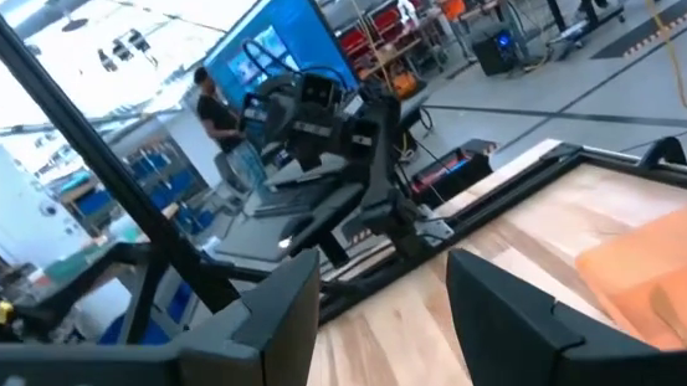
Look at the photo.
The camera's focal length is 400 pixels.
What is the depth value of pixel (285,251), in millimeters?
Pixel (285,251) sits about 1110 mm away.
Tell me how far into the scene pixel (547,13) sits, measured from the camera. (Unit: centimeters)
Depth: 481.7 cm.
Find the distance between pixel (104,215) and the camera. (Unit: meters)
Close to 4.327 m.
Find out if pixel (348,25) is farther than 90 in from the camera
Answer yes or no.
yes
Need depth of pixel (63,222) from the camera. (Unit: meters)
Its depth is about 3.998 m.
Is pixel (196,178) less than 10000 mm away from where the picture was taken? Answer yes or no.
yes
